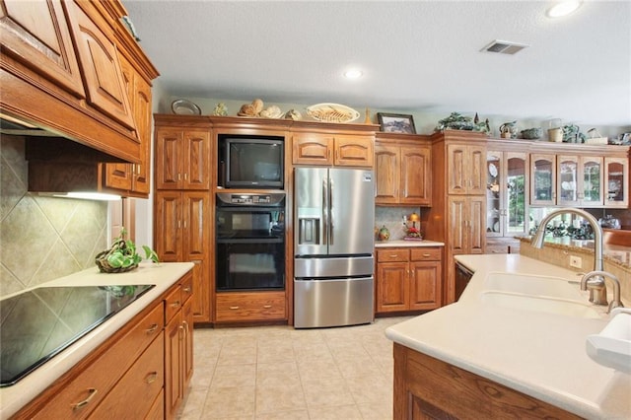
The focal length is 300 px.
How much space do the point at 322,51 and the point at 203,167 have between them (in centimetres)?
162

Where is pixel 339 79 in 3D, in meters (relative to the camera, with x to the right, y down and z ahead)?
(0.24, -1.32, 3.00)

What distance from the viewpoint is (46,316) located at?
3.37 ft

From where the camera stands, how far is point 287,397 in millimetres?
2004

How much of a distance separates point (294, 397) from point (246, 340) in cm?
102

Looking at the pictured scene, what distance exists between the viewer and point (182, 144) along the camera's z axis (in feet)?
10.1

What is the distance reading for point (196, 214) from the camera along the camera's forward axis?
3.07 m

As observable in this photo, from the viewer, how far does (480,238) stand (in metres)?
3.66

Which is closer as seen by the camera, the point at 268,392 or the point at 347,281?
the point at 268,392

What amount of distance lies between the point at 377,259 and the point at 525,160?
2.51 meters

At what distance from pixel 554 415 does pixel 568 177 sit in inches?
189

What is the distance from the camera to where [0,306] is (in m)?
1.10

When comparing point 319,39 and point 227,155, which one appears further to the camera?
point 227,155

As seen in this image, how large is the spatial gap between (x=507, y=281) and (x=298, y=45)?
7.39 ft

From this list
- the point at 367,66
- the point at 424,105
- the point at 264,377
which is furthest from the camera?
the point at 424,105

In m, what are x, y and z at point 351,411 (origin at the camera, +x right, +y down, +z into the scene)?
(0.23, 1.27, 1.87)

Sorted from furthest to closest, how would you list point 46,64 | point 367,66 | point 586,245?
point 367,66, point 586,245, point 46,64

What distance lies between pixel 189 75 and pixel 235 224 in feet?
5.07

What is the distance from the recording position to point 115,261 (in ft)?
5.57

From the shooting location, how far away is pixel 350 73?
2867 millimetres

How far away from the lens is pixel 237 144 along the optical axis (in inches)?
122

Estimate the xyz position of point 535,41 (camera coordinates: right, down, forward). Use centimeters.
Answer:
(172, -132, 233)

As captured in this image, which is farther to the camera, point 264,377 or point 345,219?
point 345,219
